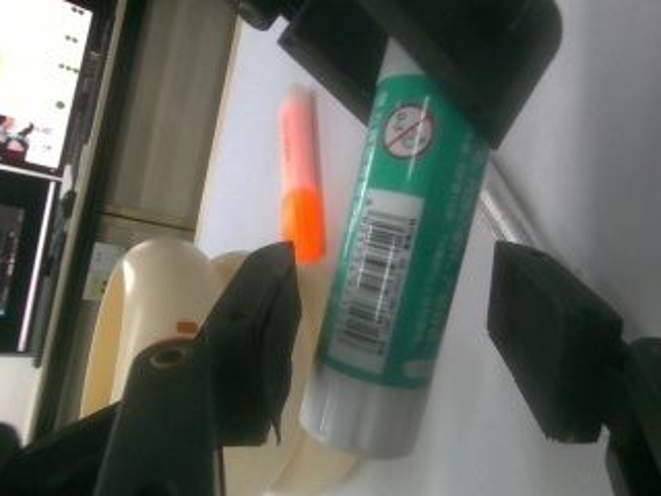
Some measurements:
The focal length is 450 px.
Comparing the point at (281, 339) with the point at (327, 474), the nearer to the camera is the point at (281, 339).
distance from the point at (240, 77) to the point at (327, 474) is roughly thirty-seven centimetres
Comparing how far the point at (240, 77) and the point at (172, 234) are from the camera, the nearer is the point at (240, 77).
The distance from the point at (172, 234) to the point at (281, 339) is one hundred fifty-two centimetres.
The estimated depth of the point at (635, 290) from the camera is eleven centimetres.
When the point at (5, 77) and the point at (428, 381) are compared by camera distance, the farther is the point at (5, 77).
